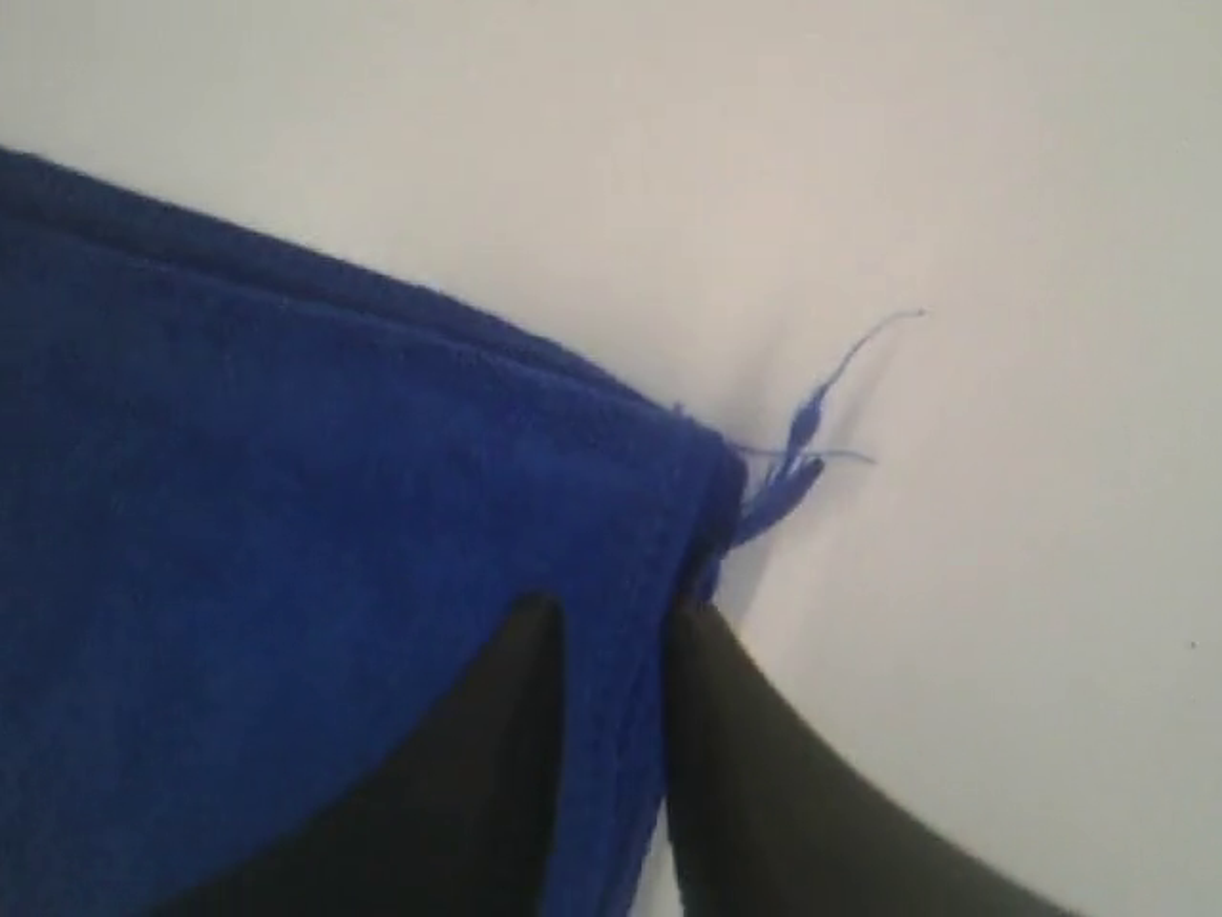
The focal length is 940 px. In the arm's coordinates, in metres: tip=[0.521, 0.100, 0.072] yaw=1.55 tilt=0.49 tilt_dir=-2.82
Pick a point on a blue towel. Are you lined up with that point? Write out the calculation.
Blue towel: pixel (287, 535)
Where the gripper would land: (647, 624)
Offset right in the picture ~ -0.067 m
Offset up in the picture ~ 0.015 m
Picture right, in the arm's axes = (cos(yaw), sin(yaw)) = (cos(1.55), sin(1.55)) = (0.021, 1.000)
Picture up, in the arm's axes = (-sin(yaw), cos(yaw)) = (-1.000, 0.021)
Move = offset right * picture right + offset up * picture up = -0.067 * (0.021, 1.000) + 0.015 * (-1.000, 0.021) = (-0.016, -0.067) m
Goal = tip + move = (0.521, 0.100) + (-0.016, -0.067) = (0.505, 0.033) m
Length of the move = sqrt((-0.016)**2 + (-0.067)**2) = 0.069 m
Lined up (within 0.02 m)? 0.069 >= 0.02, so no
